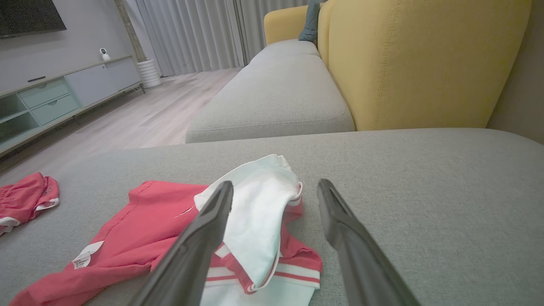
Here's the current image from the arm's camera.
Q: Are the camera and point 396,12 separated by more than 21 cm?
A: yes
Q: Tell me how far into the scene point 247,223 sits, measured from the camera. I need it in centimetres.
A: 20.5 cm
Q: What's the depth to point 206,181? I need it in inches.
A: 14.1 in
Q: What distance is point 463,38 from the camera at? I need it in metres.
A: 0.405 m
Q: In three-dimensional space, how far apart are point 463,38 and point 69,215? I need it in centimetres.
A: 81.6 cm
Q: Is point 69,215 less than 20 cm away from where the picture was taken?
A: no
